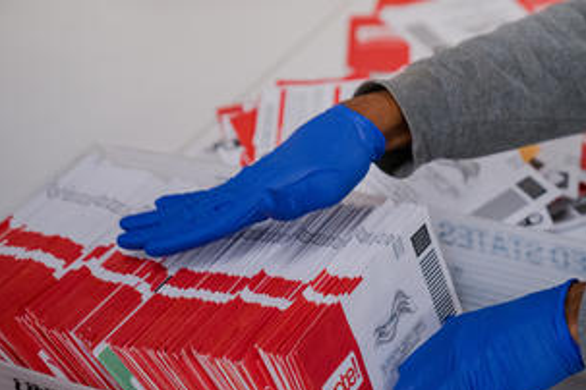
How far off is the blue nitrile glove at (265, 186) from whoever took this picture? 951 millimetres or so.
